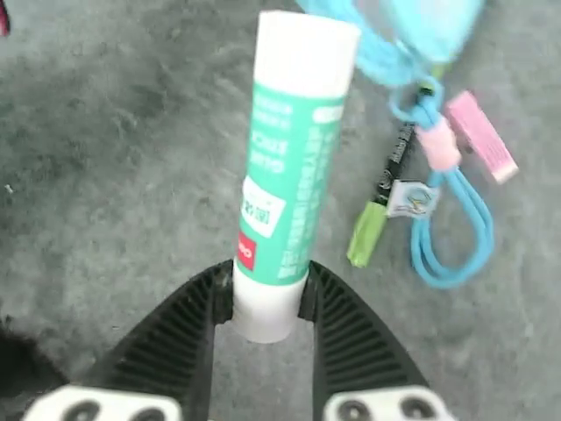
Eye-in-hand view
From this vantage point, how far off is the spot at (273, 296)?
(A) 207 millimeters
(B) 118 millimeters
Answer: (B) 118 millimeters
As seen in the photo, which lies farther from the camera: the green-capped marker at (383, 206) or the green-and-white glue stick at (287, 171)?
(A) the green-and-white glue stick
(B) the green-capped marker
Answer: (B) the green-capped marker
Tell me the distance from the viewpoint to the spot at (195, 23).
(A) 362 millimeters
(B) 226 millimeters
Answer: (B) 226 millimeters
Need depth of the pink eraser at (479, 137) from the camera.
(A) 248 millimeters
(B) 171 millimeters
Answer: (A) 248 millimeters
